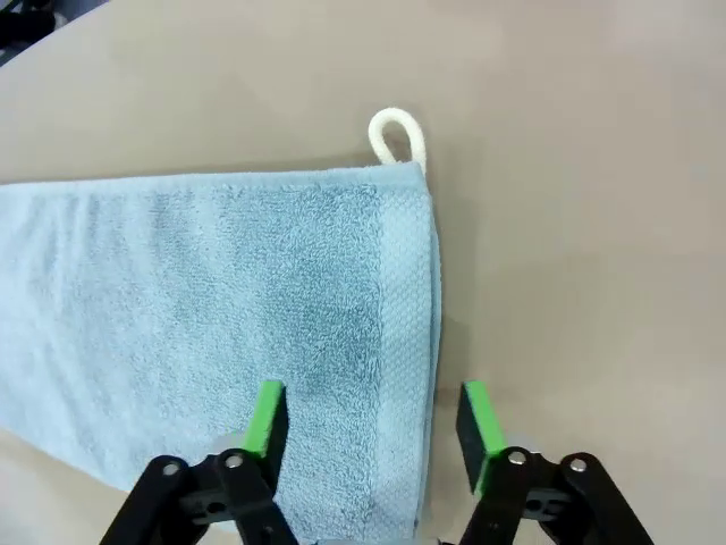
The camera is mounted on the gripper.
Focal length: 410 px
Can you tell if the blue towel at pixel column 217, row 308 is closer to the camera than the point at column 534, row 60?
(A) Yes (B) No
(B)
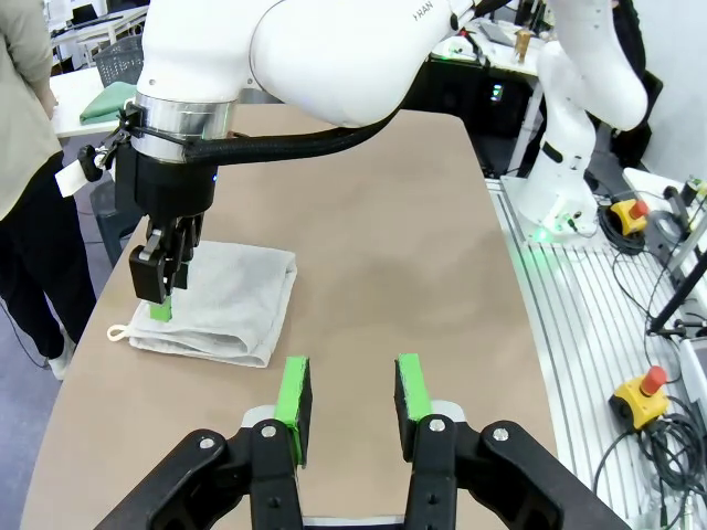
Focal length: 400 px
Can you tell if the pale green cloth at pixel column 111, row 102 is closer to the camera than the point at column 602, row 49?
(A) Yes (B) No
(B)
